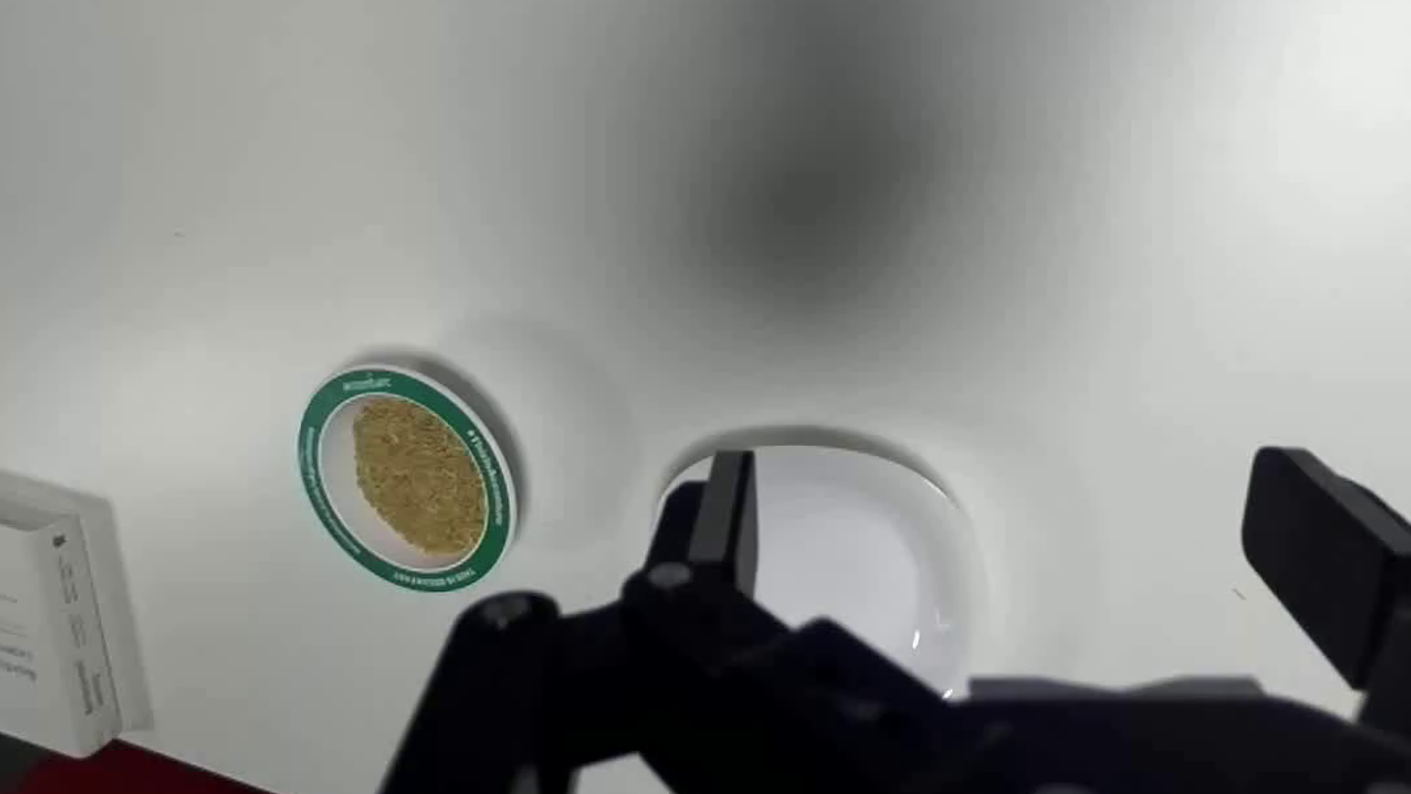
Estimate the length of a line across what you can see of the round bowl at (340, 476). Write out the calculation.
Actual size ≈ 16.1 cm
Opposite edges: (318, 390), (493, 565)
Apparent size = √((493 − 318)² + (565 − 390)²) = 247 px
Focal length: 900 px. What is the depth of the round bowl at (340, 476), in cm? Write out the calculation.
Depth = focal length × actual size ÷ apparent size = 900 × 16.1 ÷ 247 = 58.7 cm
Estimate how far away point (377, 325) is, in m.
0.611
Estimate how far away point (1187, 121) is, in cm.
44.9
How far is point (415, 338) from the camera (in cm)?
60.6
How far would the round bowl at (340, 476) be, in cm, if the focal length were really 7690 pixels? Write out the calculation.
Depth = focal length × actual size ÷ apparent size = 7690 × 16.1 ÷ 247 = 501.3 cm
